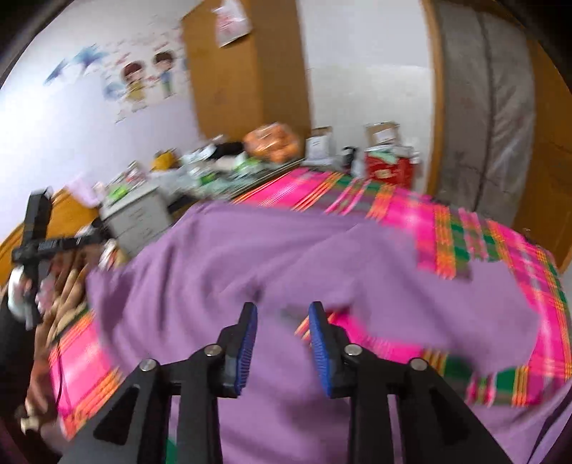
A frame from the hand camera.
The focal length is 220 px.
- How far off is point [436, 118] from whoever took this picture? Tell me briefly.
- I'd estimate 0.938 m.
- I need to know which of point [135, 243] and point [286, 283] is farther from the camera. Tell me briefly.
- Point [135, 243], it's more distant.
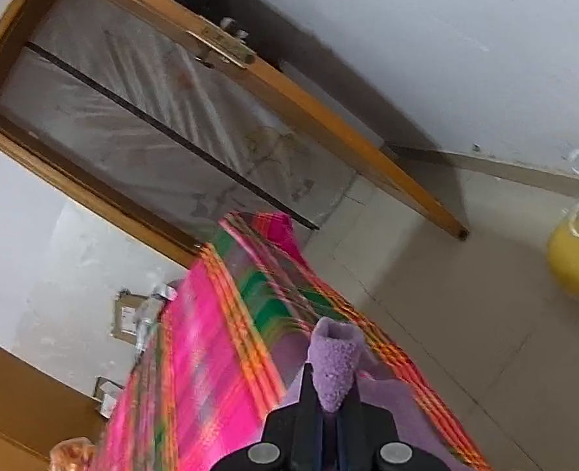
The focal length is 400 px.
- How far off is point [16, 81] from whoever took this picture? Tell me briefly.
- I'd estimate 1.626 m.
- I need to know which of point [261, 31] and point [243, 102] is farther from the camera. Tell me briefly.
- Point [243, 102], it's more distant.
